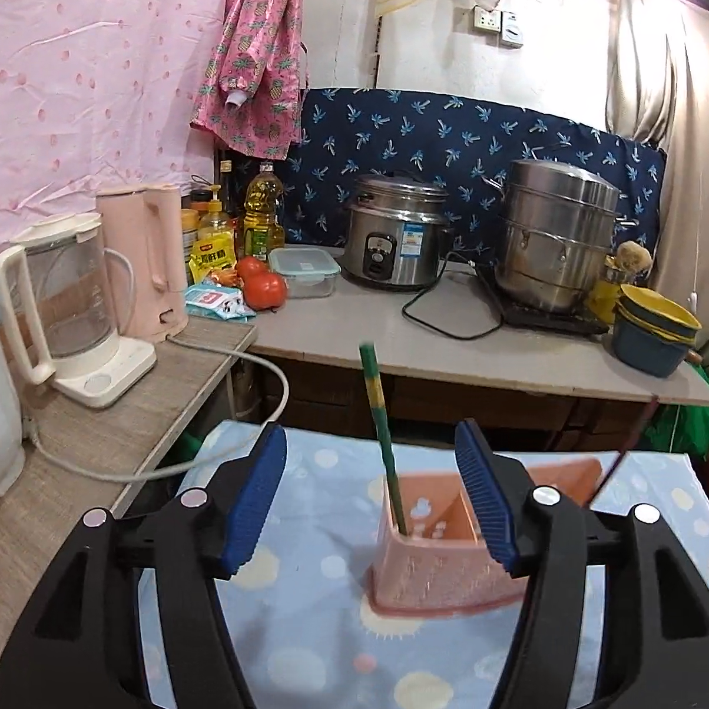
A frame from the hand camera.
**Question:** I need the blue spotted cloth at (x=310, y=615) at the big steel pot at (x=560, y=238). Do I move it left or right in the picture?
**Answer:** Right

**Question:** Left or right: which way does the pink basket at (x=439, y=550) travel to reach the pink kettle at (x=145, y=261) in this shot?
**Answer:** Left

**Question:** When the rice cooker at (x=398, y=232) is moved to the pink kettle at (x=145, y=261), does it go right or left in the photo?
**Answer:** Left

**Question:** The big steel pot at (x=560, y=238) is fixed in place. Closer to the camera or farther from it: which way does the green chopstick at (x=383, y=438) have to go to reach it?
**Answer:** Farther

